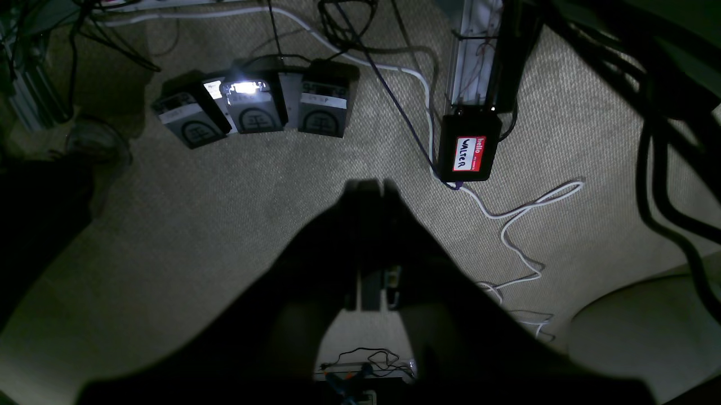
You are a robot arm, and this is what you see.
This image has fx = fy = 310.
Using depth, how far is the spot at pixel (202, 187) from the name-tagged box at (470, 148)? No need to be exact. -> 566 mm
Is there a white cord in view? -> Yes, a white cord runs across the fabric-like surface.
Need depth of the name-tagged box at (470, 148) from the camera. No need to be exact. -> 533 mm
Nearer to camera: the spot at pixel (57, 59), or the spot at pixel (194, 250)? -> The spot at pixel (57, 59)
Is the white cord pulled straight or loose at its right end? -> Loose and wavy
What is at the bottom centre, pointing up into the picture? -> It's the dark, blurry gripper.
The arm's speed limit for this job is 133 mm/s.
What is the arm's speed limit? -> 133 mm/s
